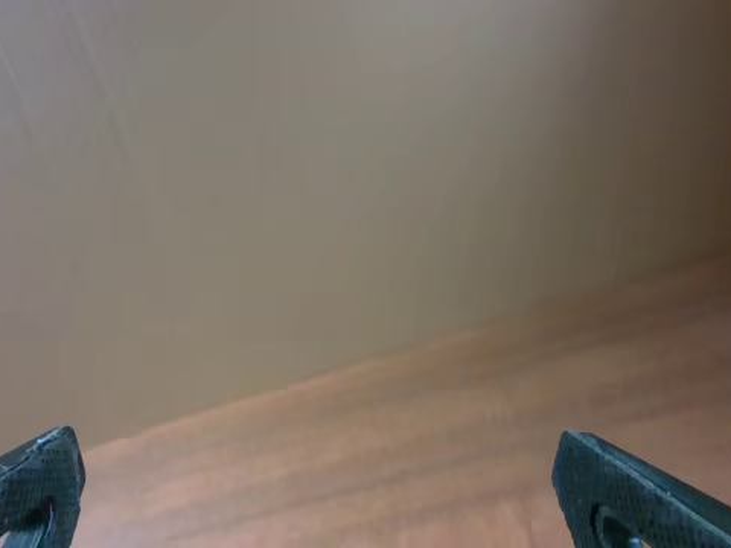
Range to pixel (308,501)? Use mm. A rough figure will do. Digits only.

436

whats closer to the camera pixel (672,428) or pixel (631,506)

pixel (631,506)

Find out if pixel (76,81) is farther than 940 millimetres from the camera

no

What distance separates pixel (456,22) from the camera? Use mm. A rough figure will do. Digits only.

492

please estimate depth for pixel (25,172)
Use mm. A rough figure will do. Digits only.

521

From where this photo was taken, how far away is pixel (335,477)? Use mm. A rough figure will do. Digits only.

455

